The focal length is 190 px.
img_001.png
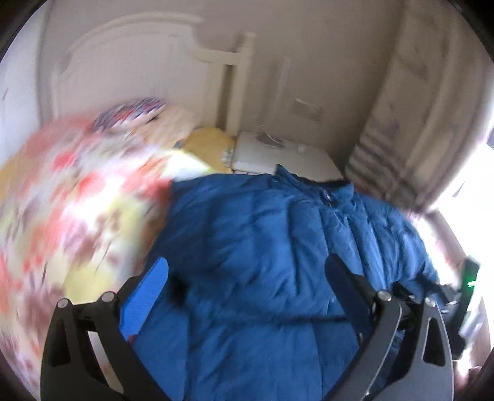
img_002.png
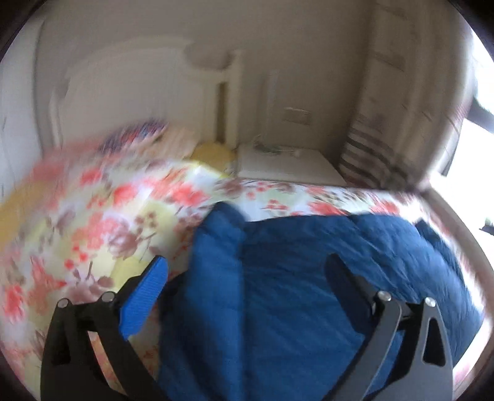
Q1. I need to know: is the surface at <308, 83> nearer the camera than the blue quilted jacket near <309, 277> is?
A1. no

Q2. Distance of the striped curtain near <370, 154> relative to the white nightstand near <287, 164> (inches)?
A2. 17.3in

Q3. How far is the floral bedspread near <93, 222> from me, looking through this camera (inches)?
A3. 8.6in

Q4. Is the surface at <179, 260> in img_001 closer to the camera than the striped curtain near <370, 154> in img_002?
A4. yes

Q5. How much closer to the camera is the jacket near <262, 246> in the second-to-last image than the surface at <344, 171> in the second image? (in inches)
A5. 27.9in

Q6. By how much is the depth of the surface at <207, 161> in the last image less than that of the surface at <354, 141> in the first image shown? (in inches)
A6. 5.9in

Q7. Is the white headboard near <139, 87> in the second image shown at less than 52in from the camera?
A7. yes

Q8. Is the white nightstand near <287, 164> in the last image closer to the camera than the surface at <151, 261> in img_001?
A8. no

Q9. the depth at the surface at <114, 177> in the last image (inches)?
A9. 12.0in

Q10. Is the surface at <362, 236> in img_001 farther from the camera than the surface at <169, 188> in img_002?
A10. no

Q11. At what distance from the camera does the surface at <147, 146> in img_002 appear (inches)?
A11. 29.3in

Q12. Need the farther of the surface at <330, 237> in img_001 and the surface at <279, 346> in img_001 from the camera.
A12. the surface at <330, 237> in img_001

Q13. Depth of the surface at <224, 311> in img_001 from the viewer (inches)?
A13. 6.4in

